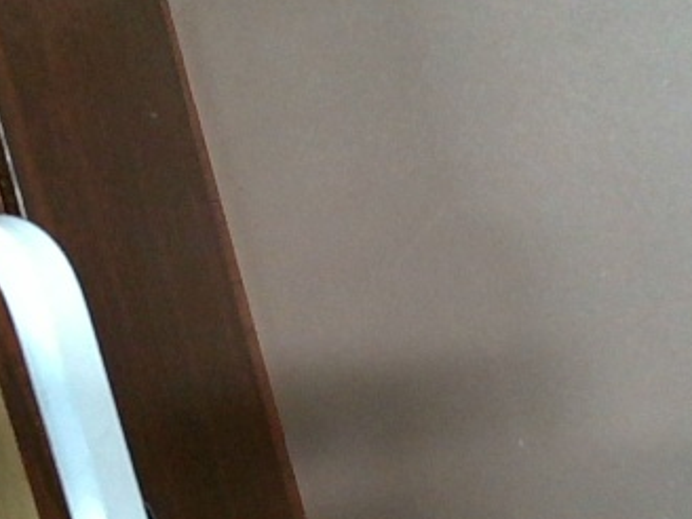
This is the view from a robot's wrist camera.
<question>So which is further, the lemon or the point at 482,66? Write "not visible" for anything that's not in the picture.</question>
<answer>not visible</answer>
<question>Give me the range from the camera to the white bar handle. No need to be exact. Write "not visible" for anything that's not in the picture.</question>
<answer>approximately 0.14 m</answer>
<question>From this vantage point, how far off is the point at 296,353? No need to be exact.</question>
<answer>approximately 0.29 m</answer>
